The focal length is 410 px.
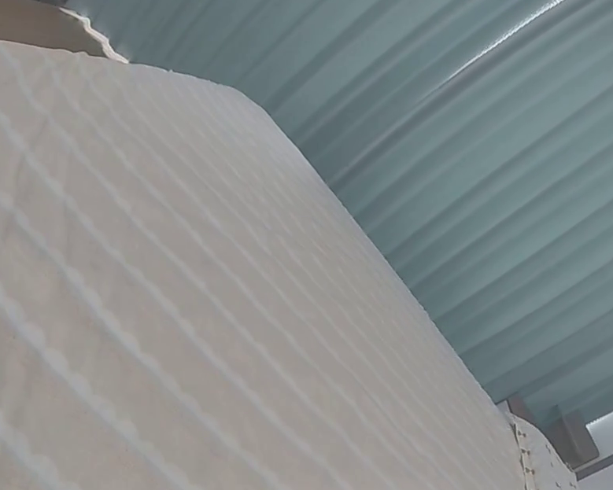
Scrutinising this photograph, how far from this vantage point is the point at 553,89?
1.43 metres

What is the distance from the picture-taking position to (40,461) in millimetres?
235

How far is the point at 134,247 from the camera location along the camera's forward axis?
0.48 metres

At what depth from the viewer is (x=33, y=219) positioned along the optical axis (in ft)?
1.26

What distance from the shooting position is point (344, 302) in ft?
2.80

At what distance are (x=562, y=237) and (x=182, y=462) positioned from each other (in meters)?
1.68

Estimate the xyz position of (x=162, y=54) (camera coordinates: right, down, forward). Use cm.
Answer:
(-65.5, -90.2, 185.5)

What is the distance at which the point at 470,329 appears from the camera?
1.71m

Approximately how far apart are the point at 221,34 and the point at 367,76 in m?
0.66

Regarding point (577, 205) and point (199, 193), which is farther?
point (577, 205)

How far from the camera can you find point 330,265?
0.94 m

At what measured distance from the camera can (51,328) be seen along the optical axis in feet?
1.05

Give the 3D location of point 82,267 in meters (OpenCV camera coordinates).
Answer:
(-0.228, 0.013, 0.394)

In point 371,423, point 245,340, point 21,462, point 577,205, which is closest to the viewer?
point 21,462

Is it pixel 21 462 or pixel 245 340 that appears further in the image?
pixel 245 340

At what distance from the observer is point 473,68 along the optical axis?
4.951 feet

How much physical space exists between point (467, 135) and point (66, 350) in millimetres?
1584

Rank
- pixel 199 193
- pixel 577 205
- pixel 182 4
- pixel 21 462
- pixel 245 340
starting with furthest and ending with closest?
pixel 182 4 > pixel 577 205 > pixel 199 193 > pixel 245 340 > pixel 21 462

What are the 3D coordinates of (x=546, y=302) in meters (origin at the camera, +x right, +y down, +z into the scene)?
(1.025, 0.200, 1.579)

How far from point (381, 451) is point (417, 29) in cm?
154.8

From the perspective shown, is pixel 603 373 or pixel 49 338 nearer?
pixel 49 338

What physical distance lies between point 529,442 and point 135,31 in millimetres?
2458

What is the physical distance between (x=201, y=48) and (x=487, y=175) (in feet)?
4.33
